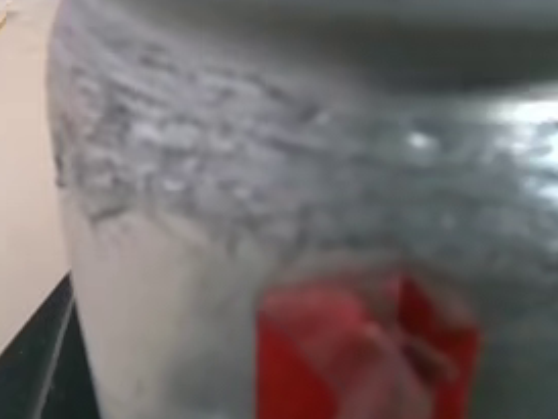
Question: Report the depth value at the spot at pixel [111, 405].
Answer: 6.5 centimeters

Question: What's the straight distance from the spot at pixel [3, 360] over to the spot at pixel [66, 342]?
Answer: 0.6 centimeters

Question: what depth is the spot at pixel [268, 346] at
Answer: 5.9 centimeters

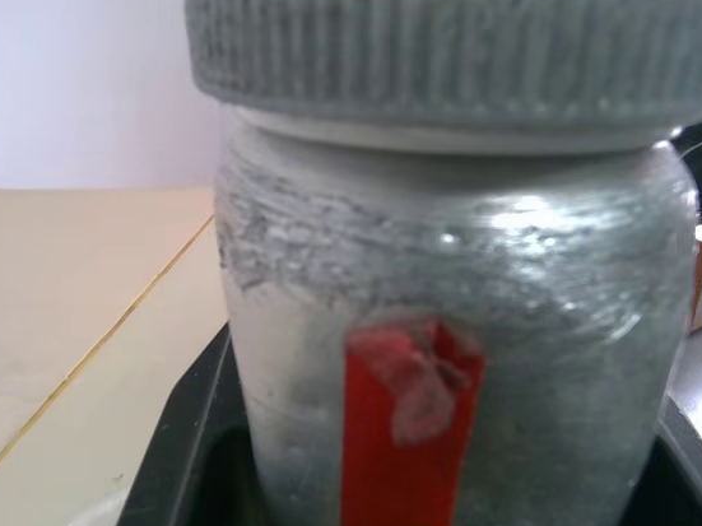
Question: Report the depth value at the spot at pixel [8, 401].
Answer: 32.9 centimeters

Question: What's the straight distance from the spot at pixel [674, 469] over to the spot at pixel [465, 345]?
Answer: 3.2 centimeters

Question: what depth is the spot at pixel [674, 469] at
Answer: 6.1 centimeters

